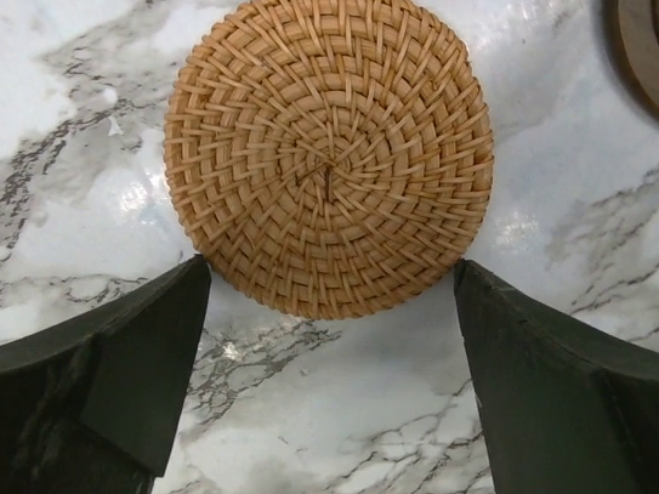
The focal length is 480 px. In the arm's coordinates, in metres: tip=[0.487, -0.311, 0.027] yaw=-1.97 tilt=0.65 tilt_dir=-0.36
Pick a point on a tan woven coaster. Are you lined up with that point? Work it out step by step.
Tan woven coaster: at (328, 134)
Spot straight below the gripper: (331, 269)
Error right in the image ≈ 0.000 m
Error up in the image ≈ 0.042 m
Image right, in the arm's axes = (cos(yaw), sin(yaw)) = (cos(-1.97), sin(-1.97)) = (-0.389, -0.921)
Image up, in the arm's axes = (-sin(yaw), cos(yaw)) = (0.921, -0.389)
Move = error right × image right + error up × image up = 0.000 × (-0.389, -0.921) + 0.042 × (0.921, -0.389) = (0.039, -0.016) m
Goal = tip + move = (0.487, -0.311) + (0.039, -0.016) = (0.526, -0.327) m
Length of the move = √(0.039² + (-0.016)²) = 0.042 m
Lined up (within 0.02 m)? 0.042 ≥ 0.02, so no
